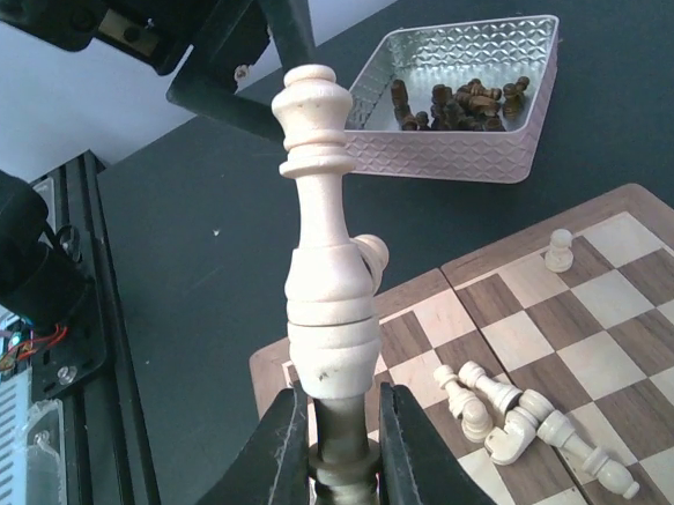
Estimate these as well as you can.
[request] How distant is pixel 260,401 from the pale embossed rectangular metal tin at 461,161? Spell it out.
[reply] twenty-four centimetres
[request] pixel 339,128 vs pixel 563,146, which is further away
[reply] pixel 563,146
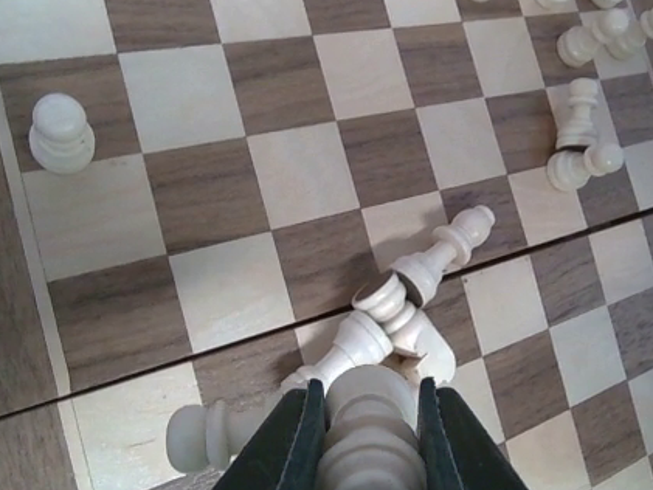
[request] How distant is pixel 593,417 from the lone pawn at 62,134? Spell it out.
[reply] twenty centimetres
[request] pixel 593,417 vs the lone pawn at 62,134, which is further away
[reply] pixel 593,417
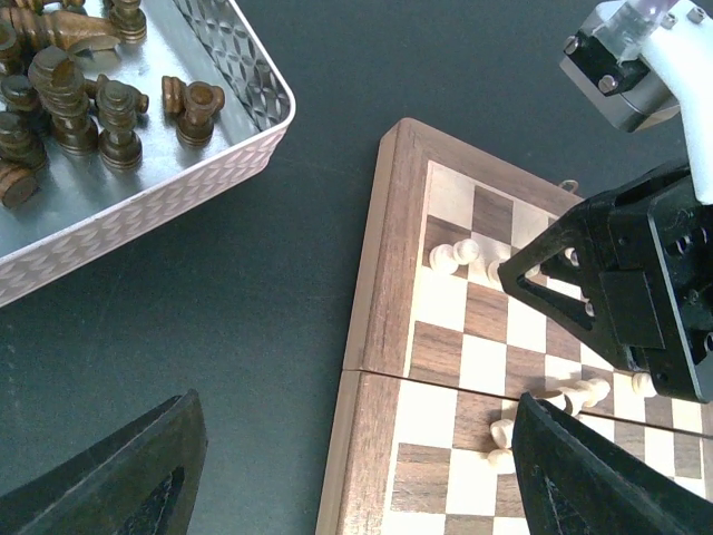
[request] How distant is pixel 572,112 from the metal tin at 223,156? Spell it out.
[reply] thirty-one centimetres
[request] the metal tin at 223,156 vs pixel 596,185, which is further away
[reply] pixel 596,185
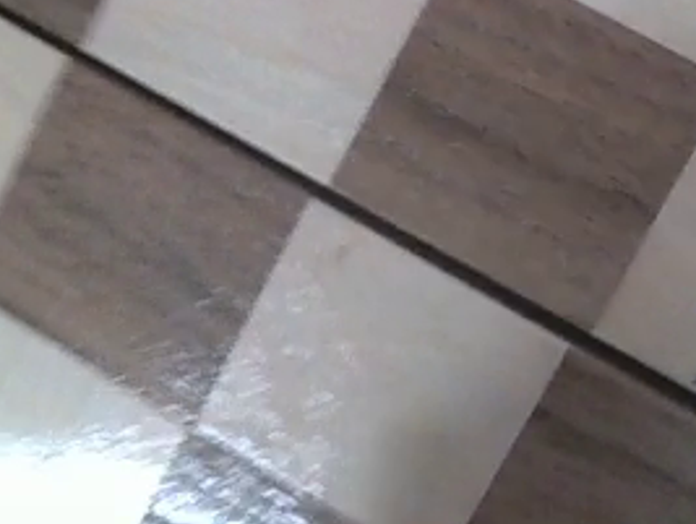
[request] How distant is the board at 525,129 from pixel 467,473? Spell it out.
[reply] four centimetres
